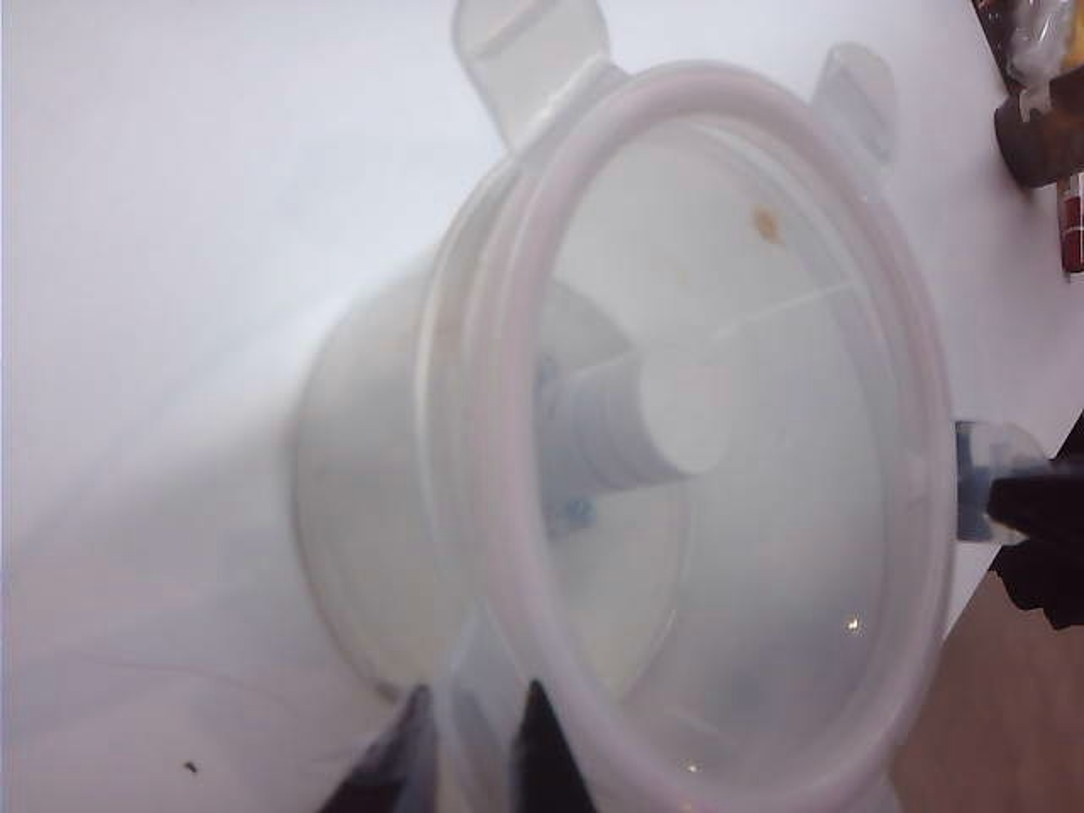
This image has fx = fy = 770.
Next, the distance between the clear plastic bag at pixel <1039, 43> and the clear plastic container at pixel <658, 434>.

Close to 627mm.

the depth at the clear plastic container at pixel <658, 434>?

Roughly 160mm.

